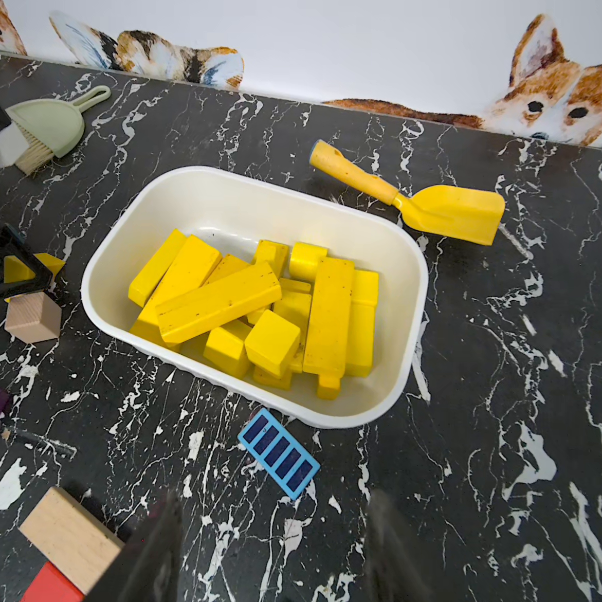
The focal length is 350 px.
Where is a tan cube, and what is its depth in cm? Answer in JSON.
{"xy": [34, 311], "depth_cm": 28.6}
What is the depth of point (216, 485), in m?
0.255
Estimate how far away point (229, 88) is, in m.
0.508
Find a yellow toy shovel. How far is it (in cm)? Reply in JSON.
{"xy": [449, 211], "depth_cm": 34.7}
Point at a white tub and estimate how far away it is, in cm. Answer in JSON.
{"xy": [233, 211], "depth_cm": 33.1}
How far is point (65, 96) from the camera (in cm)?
47.0
